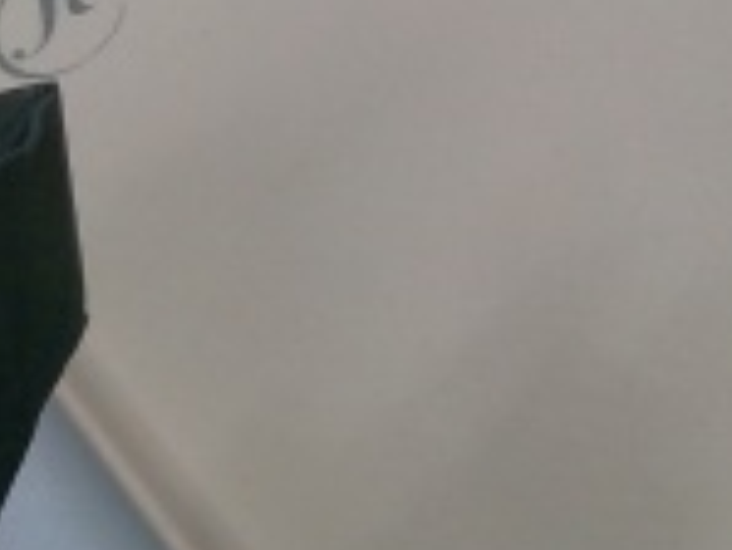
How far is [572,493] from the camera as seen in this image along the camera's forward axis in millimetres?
166

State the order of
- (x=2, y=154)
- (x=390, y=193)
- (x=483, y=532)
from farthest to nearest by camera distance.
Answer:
(x=390, y=193) → (x=483, y=532) → (x=2, y=154)

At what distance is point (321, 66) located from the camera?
0.208 metres

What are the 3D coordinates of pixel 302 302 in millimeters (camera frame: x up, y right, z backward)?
(-4, -11, -184)

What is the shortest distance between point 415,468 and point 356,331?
2.5 cm

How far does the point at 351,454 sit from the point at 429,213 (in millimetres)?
46

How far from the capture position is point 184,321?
0.184 metres

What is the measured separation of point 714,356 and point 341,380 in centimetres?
6.1

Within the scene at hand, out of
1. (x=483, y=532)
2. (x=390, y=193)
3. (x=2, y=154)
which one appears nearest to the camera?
(x=2, y=154)

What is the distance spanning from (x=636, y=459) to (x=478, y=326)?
3.3 cm

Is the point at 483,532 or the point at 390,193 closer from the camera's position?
the point at 483,532

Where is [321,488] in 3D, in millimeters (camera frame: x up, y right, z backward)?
(-33, -7, -169)

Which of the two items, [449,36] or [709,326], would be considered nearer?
[709,326]

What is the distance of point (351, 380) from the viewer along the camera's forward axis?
0.177m

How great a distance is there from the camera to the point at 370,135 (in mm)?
199

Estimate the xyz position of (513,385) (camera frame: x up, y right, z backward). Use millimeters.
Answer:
(-18, 24, -175)

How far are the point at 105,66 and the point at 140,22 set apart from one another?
0.042 ft

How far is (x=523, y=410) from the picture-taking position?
0.172m

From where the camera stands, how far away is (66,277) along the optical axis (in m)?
0.103

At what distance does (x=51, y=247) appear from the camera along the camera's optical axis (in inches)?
3.91

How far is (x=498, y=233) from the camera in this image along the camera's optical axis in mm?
188

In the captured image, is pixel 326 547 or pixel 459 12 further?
pixel 459 12
